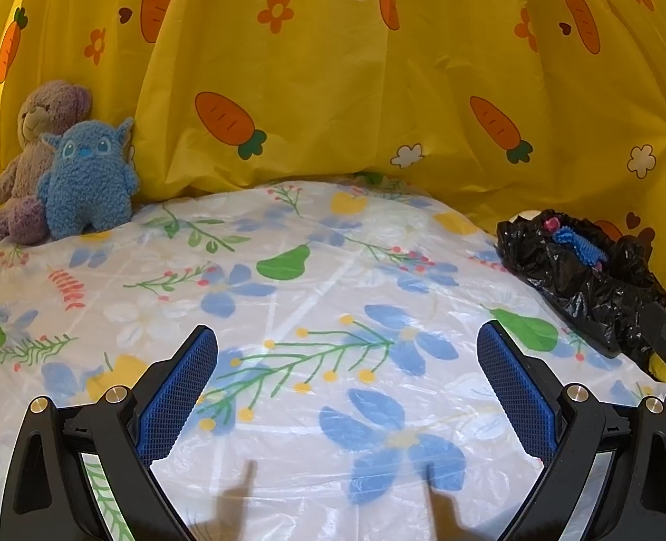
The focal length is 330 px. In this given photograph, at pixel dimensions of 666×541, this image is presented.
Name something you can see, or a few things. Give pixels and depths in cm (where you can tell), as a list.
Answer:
- blue plush monster [87, 183]: 39.2 cm
- flowered tablecloth [298, 304]: 32.7 cm
- yellow carrot-print curtain [351, 61]: 44.1 cm
- purple teddy bear [29, 167]

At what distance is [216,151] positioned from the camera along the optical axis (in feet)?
1.804

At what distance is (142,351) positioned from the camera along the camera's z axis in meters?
0.243

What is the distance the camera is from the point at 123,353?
0.236 metres

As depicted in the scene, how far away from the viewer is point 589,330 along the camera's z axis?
261mm

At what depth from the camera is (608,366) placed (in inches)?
8.98

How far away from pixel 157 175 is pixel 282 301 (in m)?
0.348

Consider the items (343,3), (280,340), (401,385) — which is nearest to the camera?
(401,385)

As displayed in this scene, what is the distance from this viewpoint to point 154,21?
0.380m

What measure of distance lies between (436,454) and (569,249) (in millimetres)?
302

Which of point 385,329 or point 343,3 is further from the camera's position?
point 343,3

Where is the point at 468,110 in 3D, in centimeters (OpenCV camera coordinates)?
(28.5, -33.3, 57.2)

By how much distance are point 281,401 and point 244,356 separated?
0.184ft

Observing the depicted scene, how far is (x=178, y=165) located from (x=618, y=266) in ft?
2.272

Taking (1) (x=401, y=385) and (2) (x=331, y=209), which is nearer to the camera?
(1) (x=401, y=385)

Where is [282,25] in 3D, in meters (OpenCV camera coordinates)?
(-0.094, -0.423, 0.435)

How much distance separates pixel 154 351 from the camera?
0.245 meters

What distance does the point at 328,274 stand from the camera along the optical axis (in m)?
0.379
